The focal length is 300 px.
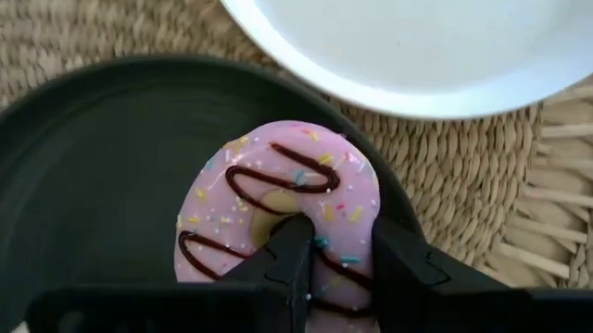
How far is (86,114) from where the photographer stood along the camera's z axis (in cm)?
12.3

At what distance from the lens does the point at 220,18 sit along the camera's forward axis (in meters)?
0.14

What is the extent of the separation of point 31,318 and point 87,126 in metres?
0.11

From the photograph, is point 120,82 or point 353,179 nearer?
point 353,179

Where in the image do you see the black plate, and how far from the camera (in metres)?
(93,166), 0.129 metres

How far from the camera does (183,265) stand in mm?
103

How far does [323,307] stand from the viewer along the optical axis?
0.288 feet

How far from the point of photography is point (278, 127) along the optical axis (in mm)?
95

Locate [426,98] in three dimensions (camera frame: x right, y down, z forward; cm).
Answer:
(5.1, -2.9, 12.0)

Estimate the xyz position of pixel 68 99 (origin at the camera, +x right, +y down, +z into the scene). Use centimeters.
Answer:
(-9.1, -2.8, 11.7)

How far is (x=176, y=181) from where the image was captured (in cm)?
13.2

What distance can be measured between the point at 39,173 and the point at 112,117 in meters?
0.04

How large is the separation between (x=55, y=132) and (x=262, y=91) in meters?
0.09

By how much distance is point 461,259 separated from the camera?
144 mm

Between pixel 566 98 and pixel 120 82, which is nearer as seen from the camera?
pixel 120 82

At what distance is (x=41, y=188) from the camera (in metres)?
0.13

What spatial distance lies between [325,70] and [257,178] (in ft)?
0.17

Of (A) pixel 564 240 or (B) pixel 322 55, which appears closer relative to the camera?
(B) pixel 322 55
